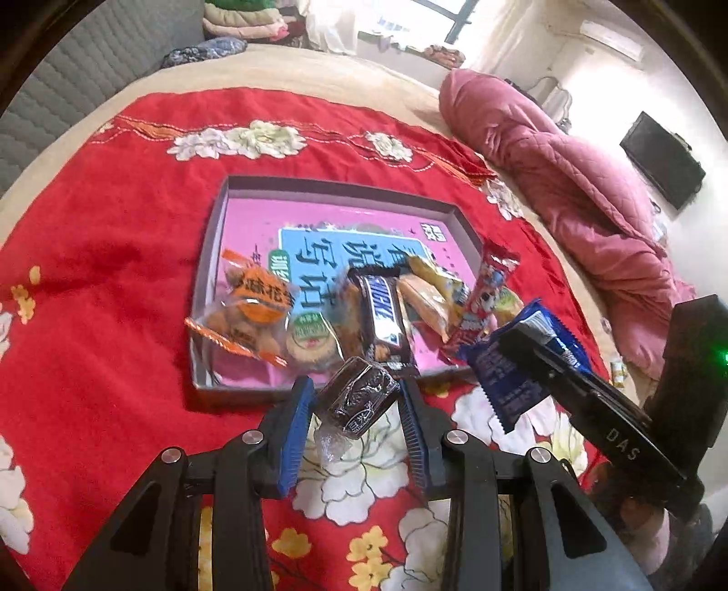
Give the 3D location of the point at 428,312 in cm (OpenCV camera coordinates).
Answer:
(6.2, 0.1, 24.2)

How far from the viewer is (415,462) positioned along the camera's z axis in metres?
0.079

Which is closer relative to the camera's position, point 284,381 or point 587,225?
point 284,381

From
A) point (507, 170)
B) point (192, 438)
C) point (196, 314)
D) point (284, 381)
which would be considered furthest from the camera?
point (507, 170)

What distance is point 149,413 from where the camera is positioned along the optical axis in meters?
0.135

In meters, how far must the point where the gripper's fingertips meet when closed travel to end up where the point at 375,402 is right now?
0.024

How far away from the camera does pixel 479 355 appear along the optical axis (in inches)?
6.75

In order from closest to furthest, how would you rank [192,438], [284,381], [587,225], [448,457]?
1. [448,457]
2. [192,438]
3. [284,381]
4. [587,225]

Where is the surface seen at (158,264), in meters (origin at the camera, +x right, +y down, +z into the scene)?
(-0.171, -0.040, 0.193)

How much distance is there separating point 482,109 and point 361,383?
0.813 meters

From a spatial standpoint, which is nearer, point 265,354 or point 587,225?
point 265,354

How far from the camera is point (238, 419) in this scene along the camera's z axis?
6.27 inches

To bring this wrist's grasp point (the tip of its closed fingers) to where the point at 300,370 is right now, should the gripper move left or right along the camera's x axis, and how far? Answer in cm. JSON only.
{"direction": "left", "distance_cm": 3.8}

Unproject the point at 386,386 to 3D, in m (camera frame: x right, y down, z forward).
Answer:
(0.012, 0.030, 0.110)

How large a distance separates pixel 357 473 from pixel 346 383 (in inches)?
3.95

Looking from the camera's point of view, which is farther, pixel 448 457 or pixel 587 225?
pixel 587 225

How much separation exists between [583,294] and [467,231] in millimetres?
368

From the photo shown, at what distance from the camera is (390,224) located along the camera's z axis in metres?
0.327

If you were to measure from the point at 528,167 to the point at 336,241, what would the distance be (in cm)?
69.5

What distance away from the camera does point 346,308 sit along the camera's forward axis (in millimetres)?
212

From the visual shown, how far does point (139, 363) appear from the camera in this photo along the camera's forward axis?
152 mm

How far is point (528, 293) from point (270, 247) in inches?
13.47

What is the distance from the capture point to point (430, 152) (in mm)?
493

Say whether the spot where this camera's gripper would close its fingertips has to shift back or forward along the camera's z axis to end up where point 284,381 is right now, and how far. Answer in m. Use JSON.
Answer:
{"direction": "forward", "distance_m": 0.054}

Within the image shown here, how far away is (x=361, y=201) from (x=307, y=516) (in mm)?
320

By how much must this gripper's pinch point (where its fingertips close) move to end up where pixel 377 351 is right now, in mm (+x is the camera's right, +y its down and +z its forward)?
(12, -10, 43)

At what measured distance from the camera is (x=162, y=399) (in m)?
0.146
